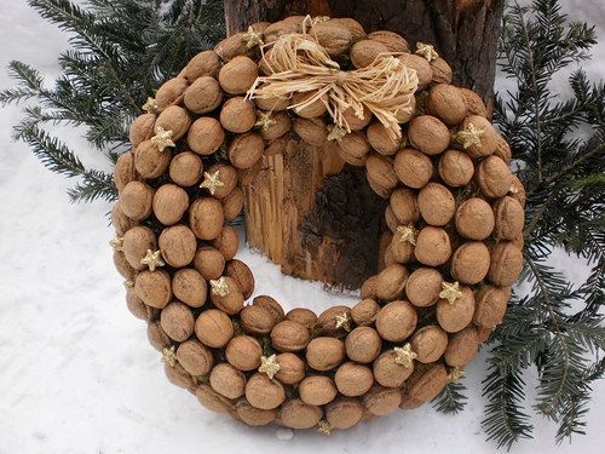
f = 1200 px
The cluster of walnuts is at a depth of 101.1 cm.
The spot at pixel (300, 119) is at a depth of 103.7 cm.
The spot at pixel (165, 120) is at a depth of 101.2 cm.
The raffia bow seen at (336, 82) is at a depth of 99.3 cm.
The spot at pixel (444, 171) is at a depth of 100.3 cm.
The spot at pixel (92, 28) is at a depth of 128.3 cm.
